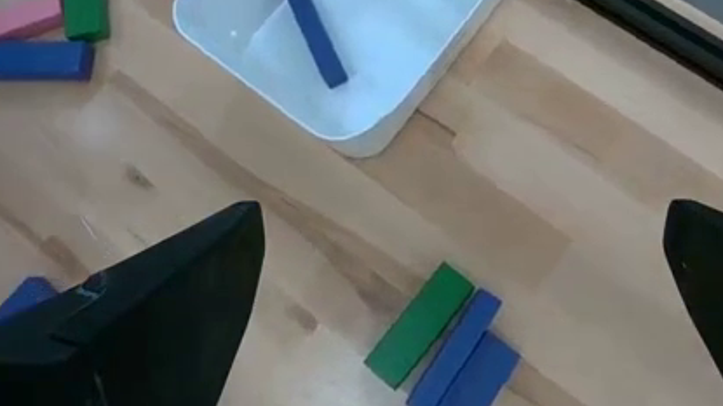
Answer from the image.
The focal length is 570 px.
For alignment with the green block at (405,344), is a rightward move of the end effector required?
No.
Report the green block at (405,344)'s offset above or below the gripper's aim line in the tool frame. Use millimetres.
171 mm down.
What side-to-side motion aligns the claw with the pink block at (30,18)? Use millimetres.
285 mm left.
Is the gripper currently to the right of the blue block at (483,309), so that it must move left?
No.
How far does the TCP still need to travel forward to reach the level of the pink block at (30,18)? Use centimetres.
About 29.9 cm.
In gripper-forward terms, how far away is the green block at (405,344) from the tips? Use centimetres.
About 16.6 cm.
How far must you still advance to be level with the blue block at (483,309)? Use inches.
About 6.6 in.
